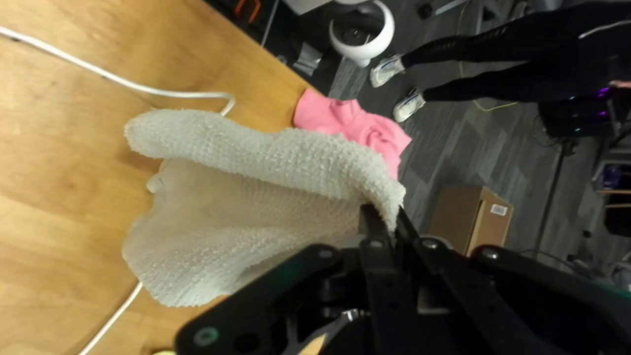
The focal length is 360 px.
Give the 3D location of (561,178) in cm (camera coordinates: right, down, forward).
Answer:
(201.1, -0.7, 298.2)

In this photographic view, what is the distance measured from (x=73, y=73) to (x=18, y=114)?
2.52 inches

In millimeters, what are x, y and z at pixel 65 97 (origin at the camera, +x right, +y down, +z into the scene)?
(-257, -84, 370)

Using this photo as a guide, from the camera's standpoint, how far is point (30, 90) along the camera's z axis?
35.3 cm

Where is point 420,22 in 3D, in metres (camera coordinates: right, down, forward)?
(0.537, -0.815, 1.875)

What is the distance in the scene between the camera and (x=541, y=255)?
2.884 m

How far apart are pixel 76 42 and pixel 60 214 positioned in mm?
179

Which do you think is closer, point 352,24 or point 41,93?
point 41,93

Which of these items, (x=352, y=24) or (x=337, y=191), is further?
(x=352, y=24)

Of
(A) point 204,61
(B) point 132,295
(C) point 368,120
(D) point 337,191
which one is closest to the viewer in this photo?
(D) point 337,191

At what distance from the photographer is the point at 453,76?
6.841 ft

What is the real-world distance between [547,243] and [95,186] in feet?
10.908

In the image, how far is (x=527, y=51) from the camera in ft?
3.930

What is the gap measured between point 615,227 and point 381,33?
4115 mm

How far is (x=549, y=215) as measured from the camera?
114.43 inches

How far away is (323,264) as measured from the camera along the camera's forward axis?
114 millimetres

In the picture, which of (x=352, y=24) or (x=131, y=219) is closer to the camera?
(x=131, y=219)

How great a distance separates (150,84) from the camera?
41.3 cm

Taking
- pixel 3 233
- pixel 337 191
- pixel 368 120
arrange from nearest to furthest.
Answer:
pixel 337 191 < pixel 3 233 < pixel 368 120

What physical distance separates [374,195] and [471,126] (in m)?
2.275

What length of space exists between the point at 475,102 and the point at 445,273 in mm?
2373

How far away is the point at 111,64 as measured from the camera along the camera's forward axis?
0.390 metres

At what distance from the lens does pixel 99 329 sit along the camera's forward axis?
40.2 cm
